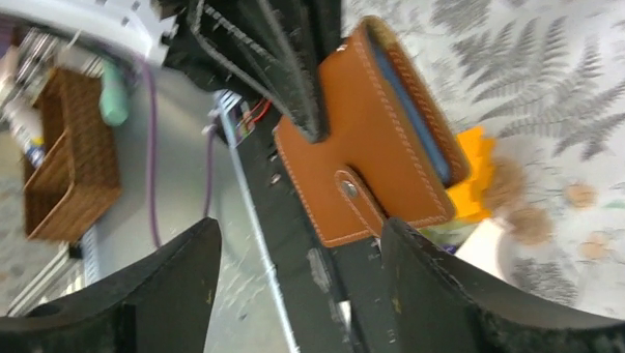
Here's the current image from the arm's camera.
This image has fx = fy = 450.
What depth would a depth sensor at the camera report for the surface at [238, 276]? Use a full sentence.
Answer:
The z-distance from the camera to the surface at [238, 276] is 50.4 centimetres.
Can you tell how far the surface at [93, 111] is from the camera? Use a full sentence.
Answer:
The estimated depth of the surface at [93, 111] from the camera is 74.8 centimetres.
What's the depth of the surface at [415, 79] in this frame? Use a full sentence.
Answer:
The camera is separated from the surface at [415, 79] by 16.6 centimetres.
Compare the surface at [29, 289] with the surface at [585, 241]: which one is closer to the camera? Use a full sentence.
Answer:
Of the surface at [29, 289] and the surface at [585, 241], the lower depth value goes to the surface at [585, 241].
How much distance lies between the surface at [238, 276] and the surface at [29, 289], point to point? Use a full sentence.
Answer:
The surface at [238, 276] and the surface at [29, 289] are 54.9 centimetres apart.
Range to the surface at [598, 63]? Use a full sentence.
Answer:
Looking through the camera, the surface at [598, 63] is about 33.1 centimetres away.
